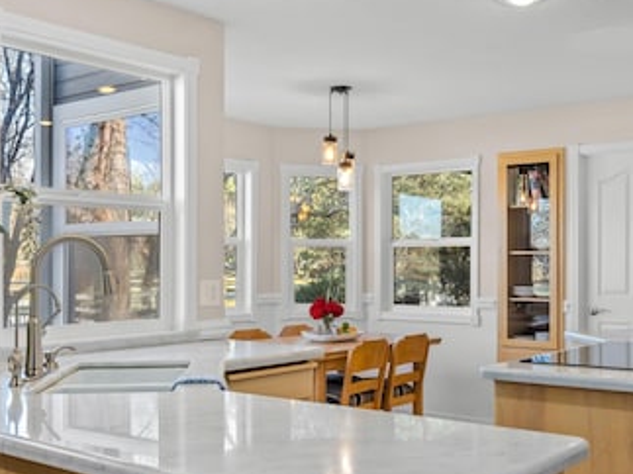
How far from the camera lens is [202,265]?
3.63 metres

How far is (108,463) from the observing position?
137 centimetres

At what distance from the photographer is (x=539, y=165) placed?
581 centimetres

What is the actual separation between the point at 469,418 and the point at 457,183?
72.1 inches

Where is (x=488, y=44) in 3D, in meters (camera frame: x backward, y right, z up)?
(-4.09, 0.89, 0.99)

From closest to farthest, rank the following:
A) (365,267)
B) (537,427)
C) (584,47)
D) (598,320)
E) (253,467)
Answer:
(253,467), (537,427), (584,47), (598,320), (365,267)

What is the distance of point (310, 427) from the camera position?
1.58 m

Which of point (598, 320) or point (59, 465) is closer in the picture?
point (59, 465)

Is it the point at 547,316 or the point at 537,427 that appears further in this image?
the point at 547,316

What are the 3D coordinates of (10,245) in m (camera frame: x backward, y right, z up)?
(-3.09, -1.15, -0.04)

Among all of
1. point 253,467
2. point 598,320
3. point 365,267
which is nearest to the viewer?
point 253,467

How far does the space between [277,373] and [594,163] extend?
135 inches

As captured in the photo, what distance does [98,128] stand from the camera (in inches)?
135

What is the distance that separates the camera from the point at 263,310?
6.48 meters

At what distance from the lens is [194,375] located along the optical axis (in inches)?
96.3

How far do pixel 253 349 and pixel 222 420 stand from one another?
163 centimetres

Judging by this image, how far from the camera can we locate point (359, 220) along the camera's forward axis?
263 inches

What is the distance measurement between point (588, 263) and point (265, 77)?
2.63 m

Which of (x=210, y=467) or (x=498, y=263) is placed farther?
(x=498, y=263)

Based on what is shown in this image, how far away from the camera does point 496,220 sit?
5.99 meters

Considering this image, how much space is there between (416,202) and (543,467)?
5.31 metres

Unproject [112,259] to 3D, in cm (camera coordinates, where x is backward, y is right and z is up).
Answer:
(-347, -87, -10)

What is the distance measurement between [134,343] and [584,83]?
10.6 ft
